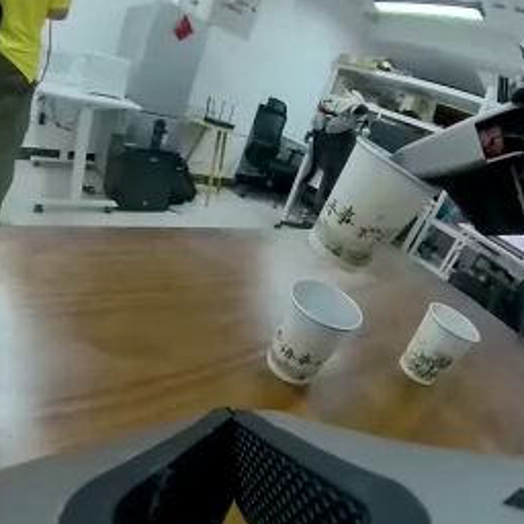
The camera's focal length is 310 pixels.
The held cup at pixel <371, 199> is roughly 60 mm across.
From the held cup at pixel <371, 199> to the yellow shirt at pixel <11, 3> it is 1465 mm.
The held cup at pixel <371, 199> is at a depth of 200 mm.
